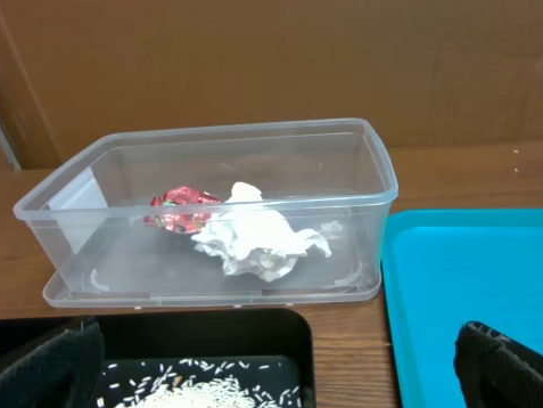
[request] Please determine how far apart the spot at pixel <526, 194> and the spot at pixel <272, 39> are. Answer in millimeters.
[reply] 392 mm
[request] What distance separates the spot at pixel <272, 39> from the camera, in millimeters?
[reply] 527 mm
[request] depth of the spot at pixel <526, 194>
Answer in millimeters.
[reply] 442 mm
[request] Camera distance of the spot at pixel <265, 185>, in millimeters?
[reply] 468 mm
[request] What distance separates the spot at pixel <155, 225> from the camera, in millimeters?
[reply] 290 mm
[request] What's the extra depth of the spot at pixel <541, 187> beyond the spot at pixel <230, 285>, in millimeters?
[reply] 127 mm
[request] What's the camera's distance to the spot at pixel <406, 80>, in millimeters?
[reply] 541 mm
